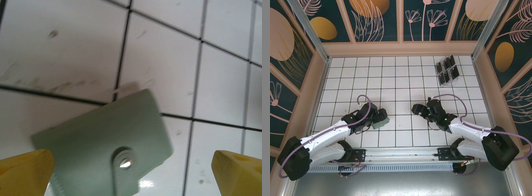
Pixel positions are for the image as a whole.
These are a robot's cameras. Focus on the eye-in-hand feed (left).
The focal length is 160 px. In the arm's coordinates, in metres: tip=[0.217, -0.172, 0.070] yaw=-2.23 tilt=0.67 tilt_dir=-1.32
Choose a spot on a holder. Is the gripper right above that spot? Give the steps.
Holder: pixel (102, 135)
Where the gripper would land: (109, 143)
Offset right in the picture: about -0.006 m
Offset up in the picture: about 0.007 m
Picture right, in the arm's axes = (cos(yaw), sin(yaw)) = (cos(-2.23), sin(-2.23)) = (-0.612, -0.790)
Picture up, in the arm's axes = (-sin(yaw), cos(yaw)) = (0.790, -0.612)
Move = offset right * picture right + offset up * picture up = -0.006 * (-0.612, -0.790) + 0.007 * (0.790, -0.612) = (0.009, 0.000) m
Target = tip + move = (0.217, -0.172) + (0.009, 0.000) = (0.226, -0.172) m
Distance to move = sqrt(0.009^2 + 0.000^2) = 0.009 m
Lined up (within 0.02 m)? 0.009 < 0.02, so yes
